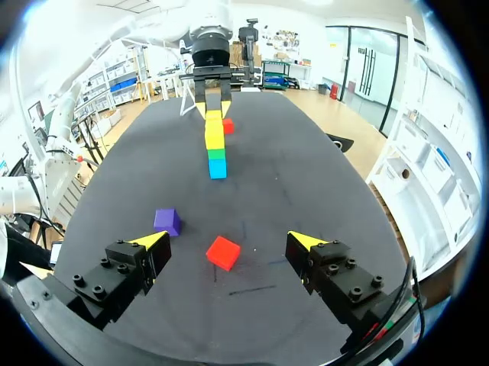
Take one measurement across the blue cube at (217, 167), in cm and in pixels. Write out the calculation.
Physical size ≈ 3.6 cm
Endpoints: (217, 159), (218, 178)
Size in pixels = sqrt((218 - 217)^2 + (178 - 159)^2) = 19 px
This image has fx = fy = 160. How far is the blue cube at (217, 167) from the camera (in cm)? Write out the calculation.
Depth = focal length * physical size / size in pixels = 160 * 3.6 / 19 = 30.3 cm
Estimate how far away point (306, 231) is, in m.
0.217
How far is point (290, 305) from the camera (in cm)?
14.2
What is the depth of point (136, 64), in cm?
299.4
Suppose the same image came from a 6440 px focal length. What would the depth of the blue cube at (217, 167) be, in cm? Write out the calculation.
Depth = focal length * physical size / size in pixels = 6440 * 3.6 / 19 = 1220.2 cm
